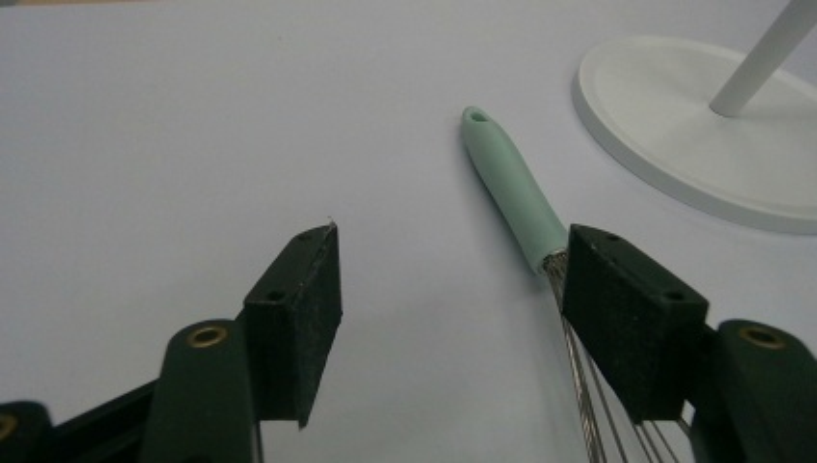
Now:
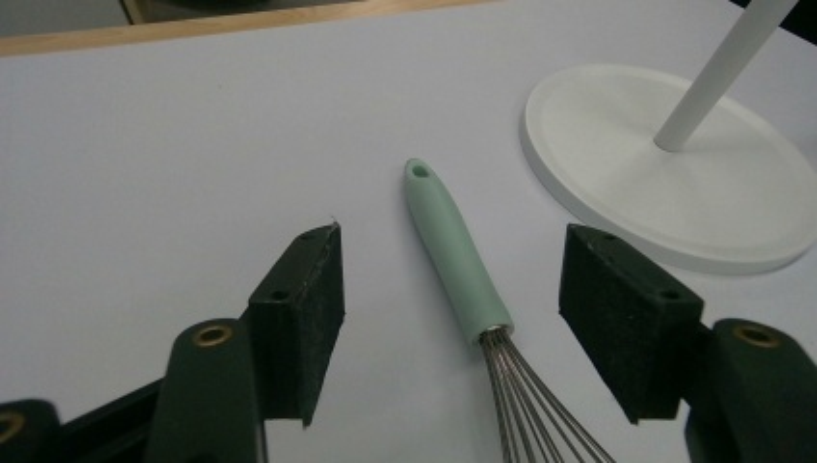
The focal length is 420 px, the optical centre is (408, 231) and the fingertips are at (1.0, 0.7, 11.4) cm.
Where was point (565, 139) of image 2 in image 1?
[619, 100]
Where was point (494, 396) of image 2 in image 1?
[562, 325]
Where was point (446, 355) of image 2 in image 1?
[508, 281]
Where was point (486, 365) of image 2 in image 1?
[552, 292]
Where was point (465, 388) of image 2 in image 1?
[529, 316]
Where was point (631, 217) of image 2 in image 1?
[688, 173]
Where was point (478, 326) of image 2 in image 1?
[542, 250]
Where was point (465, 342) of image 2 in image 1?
[528, 268]
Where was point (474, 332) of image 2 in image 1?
[538, 257]
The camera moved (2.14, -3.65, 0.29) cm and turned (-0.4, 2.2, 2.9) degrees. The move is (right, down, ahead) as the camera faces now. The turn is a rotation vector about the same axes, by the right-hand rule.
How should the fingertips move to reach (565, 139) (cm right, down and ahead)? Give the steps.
Match in image 1: (619, 100)
Lens distortion: small
Without the rotation = (619, 100) rotated by (0.4, -2.2, -2.9) degrees = (593, 89)
Shift in y = 89 - 139 = -50 px
Pixels from centre = 89 - 231 = -142 px
Depth = (focal length * move down - pixels from centre * move ahead) / shift = (420 * (-3.65) - (-142) * 0.29) / (-50) = (-1533 - (-41.18)) / (-50) = -1491.82 / (-50) = 29.8 cm
Right of the camera = (x - centre x) * depth / focal length = (565 - 408) * 29.8 / 420 = 11.1 cm
Down from the camera = (y - centre y) * depth / focal length = (139 - 231) * 29.8 / 420 = -6.5 cm
From the fingertips = (right, down, depth) - fingertips = (11.1, -6.5, 29.8) - (1.0, 0.7, 11.4) = (10.1, -7.2, 18.4) cm
Between the fingers? no
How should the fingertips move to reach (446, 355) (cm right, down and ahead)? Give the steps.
Match in image 1: (508, 281)
Lens distortion: small
Without the rotation = (508, 281) rotated by (0.4, -2.2, -2.9) degrees = (493, 273)
Shift in y = 273 - 355 = -82 px
Pixels from centre = 273 - 231 = 42 px
Depth = (focal length * move down - pixels from centre * move ahead) / shift = (420 * (-3.65) - 42 * 0.29) / (-82) = (-1533 - 12.18) / (-82) = -1545.18 / (-82) = 18.8 cm
Right of the camera = (x - centre x) * depth / focal length = (446 - 408) * 18.8 / 420 = 1.7 cm
Down from the camera = (y - centre y) * depth / focal length = (355 - 231) * 18.8 / 420 = 5.6 cm
From the fingertips = (right, down, depth) - fingertips = (1.7, 5.6, 18.8) - (1.0, 0.7, 11.4) = (0.7, 4.9, 7.4) cm
Between the fingers? no
